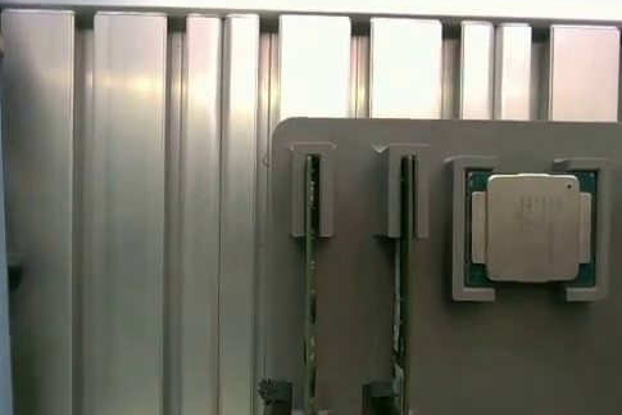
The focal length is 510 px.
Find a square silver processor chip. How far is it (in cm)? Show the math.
Position in the image: (534, 210)
Opposite edges: (533, 175), (533, 282)
Apparent size = 282 - 175 = 107 px
Real size ≈ 4.3 cm
Distance = focal length · real size / apparent size = 510 · 4.3 / 107 = 20.5 cm
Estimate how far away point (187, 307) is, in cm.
22.1
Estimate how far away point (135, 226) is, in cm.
21.9
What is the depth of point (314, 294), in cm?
20.4
